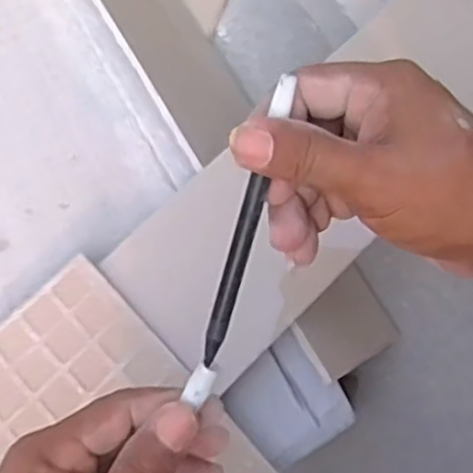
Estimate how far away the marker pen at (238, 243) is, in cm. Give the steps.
Edge pixels: (293, 74), (193, 408)
True size parallel to the image plane ~ 15.1 cm
Apparent size = sqrt((293 - 193)**2 + (408 - 74)**2) = 349 px
Focal length ~ 700 px
Depth = focal length * true size / apparent size = 700 * 15.1 / 349 = 30.3 cm
